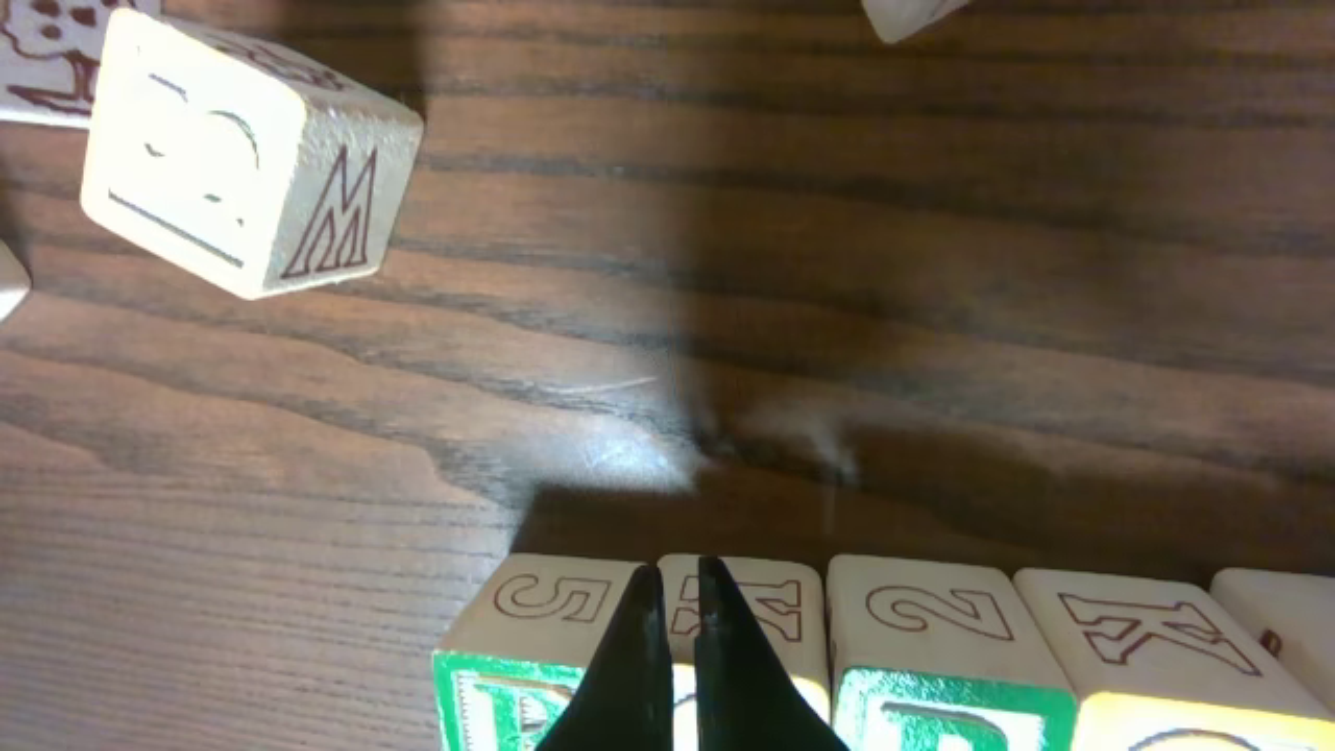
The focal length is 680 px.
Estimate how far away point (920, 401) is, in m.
0.11
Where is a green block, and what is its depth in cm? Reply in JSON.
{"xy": [906, 710], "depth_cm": 9.2}
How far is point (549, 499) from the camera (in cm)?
12.8
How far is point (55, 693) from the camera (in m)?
0.17
